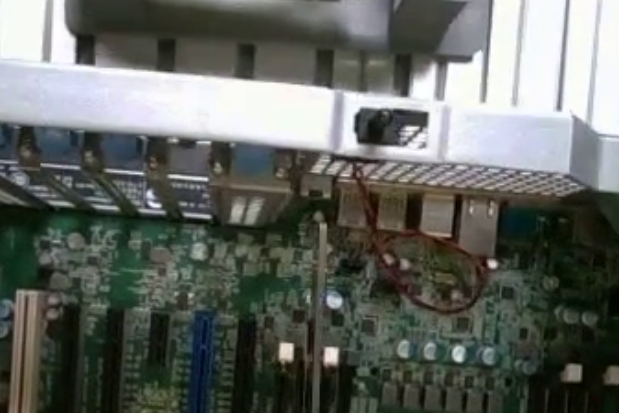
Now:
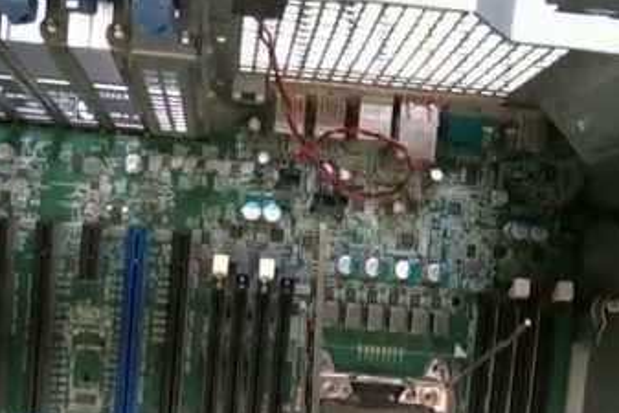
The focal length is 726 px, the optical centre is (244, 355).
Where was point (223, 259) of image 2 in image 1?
[289, 347]
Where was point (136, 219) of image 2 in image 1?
[202, 305]
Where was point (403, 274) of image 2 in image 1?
[459, 358]
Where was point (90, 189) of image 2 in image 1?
[158, 276]
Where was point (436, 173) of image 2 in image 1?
[492, 262]
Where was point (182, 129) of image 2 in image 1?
[251, 223]
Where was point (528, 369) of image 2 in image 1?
out of view
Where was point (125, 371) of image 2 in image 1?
out of view
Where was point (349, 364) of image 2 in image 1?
out of view
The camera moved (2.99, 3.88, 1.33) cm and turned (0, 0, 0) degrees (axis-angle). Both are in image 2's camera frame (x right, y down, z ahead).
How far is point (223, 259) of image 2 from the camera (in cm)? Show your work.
Same point in image 1: (289, 347)
Lens distortion: small
With the camera's turn undone = (289, 347) rotated by (0, 0, 0) degrees = (289, 347)
Parallax in y = 347 − 259 = 88 px
Pixels from centre = 347 − 355 = -8 px
Depth = (focal length × move down − pixels from centre × move ahead) ÷ parallax = (726 × 3.88 − (-8) × 1.33) ÷ 88 = (2816.88 − (-10.64)) ÷ 88 = 2827.52 ÷ 88 = 32.1 cm
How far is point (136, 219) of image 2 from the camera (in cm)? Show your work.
Same point in image 1: (202, 305)
Lens distortion: small
With the camera's turn undone = (202, 305) rotated by (0, 0, 0) degrees = (202, 305)
Parallax in y = 305 − 219 = 86 px
Pixels from centre = 305 − 355 = -50 px
Depth = (focal length × move down − pixels from centre × move ahead) ÷ parallax = (726 × 3.88 − (-50) × 1.33) ÷ 86 = (2816.88 − (-66.5)) ÷ 86 = 2883.38 ÷ 86 = 33.5 cm
